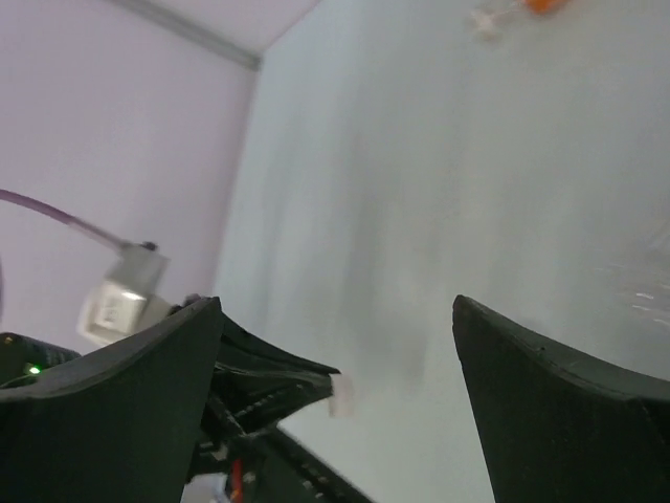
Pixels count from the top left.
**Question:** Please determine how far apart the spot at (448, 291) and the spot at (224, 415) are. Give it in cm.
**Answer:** 21.4

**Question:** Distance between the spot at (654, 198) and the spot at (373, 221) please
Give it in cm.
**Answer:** 27.6

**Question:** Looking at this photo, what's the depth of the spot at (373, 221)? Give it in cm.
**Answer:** 47.9

